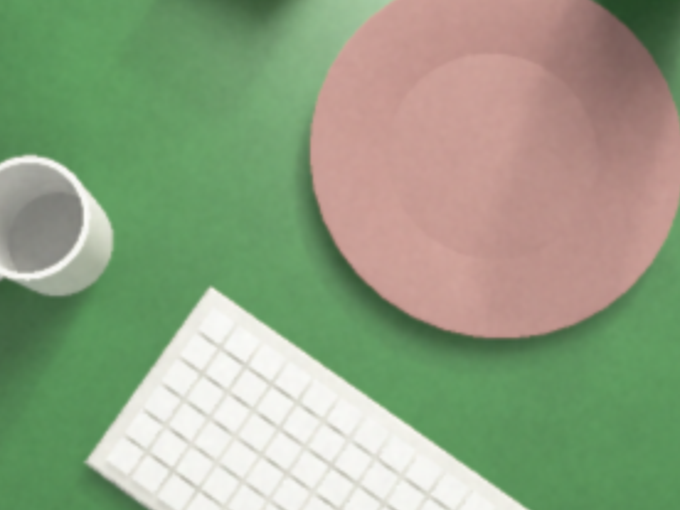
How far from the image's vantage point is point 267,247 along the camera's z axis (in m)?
0.779

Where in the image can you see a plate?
(496, 156)

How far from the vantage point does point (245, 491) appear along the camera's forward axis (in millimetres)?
743

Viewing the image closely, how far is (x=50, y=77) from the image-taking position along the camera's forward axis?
784mm

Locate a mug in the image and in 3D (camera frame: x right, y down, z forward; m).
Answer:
[30,232], at (-0.194, -0.014, 0.767)

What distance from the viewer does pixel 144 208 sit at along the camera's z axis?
777mm

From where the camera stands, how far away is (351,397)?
756 millimetres

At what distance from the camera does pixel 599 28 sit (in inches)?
31.18

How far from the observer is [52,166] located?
0.674m

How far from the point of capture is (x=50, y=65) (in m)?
0.785
